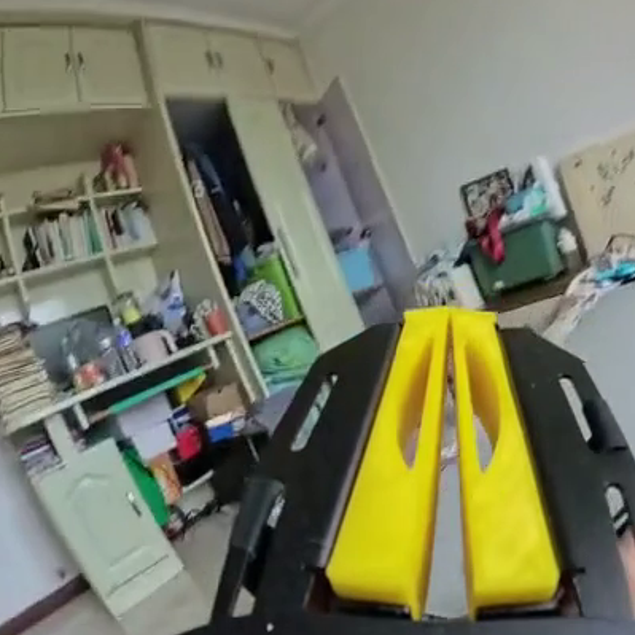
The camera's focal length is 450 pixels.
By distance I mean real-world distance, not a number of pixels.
A straight line from point 393,51 to point 551,80 would be 1.12 metres long.
The range from the camera to point 393,51 is 2.71 metres.
The camera is separated from point 551,80 by 2.07 metres.
The direct distance between point 209,422 and point 156,395 works out to 0.34 metres.
The camera sees point 156,395 at a depth of 2.40 metres.
